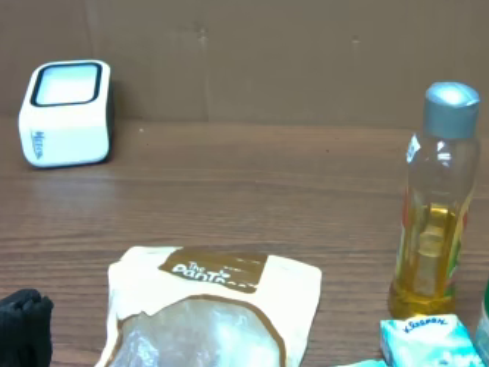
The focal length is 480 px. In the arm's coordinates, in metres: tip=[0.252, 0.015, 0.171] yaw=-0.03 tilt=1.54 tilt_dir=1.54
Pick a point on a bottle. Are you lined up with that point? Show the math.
Bottle: pixel (438, 225)
Going straight down, the gripper lands: below the image
Offset right in the image ≈ 0.085 m
Offset up in the image ≈ 0.168 m
Image right, in the arm's axes = (cos(yaw), sin(yaw)) = (cos(-0.03), sin(-0.03)) = (1.000, -0.030)
Image up, in the arm's axes = (-sin(yaw), cos(yaw)) = (0.030, 1.000)
Move = offset right * image right + offset up * image up = 0.085 * (1.000, -0.030) + 0.168 * (0.030, 1.000) = (0.090, 0.165) m
Goal = tip + move = (0.252, 0.015) + (0.090, 0.165) = (0.342, 0.180) m
Length of the move = sqrt(0.090^2 + 0.165^2) = 0.188 m
Lined up (within 0.02 m)? 0.188 >= 0.02, so no
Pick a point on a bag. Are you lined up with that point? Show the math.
Bag: pixel (206, 319)
Going straight down, the gripper lands: below the image
Offset right in the image ≈ -0.055 m
Offset up in the image ≈ 0.139 m
Image right, in the arm's axes = (cos(yaw), sin(yaw)) = (cos(-0.03), sin(-0.03)) = (1.000, -0.030)
Image up, in the arm's axes = (-sin(yaw), cos(yaw)) = (0.030, 1.000)
Move = offset right * image right + offset up * image up = -0.055 * (1.000, -0.030) + 0.139 * (0.030, 1.000) = (-0.051, 0.141) m
Goal = tip + move = (0.252, 0.015) + (-0.051, 0.141) = (0.201, 0.156) m
Length of the move = sqrt((-0.051)^2 + 0.141^2) = 0.150 m
Lined up (within 0.02 m)? 0.150 >= 0.02, so no
